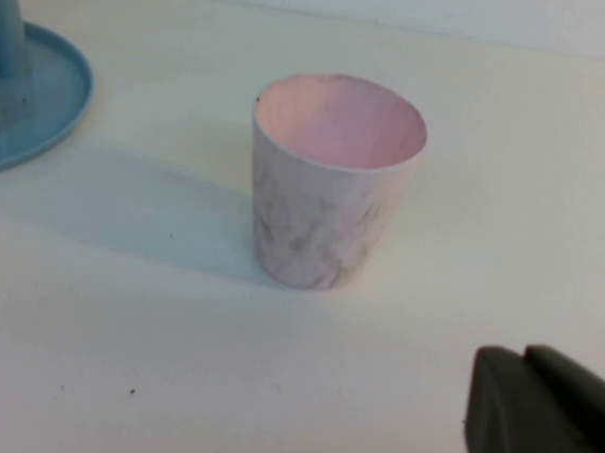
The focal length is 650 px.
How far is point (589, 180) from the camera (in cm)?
41.7
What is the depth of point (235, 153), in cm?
39.3
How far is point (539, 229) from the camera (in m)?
0.372
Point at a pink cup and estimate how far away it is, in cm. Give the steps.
Position in the image: (339, 141)
Edge pixels: (340, 75), (340, 285)
Size in the image = 285 - 75 = 210 px
Actual size ≈ 10.0 cm
Depth = focal length · actual size / size in the image = 650 · 10.0 / 210 = 31.0 cm
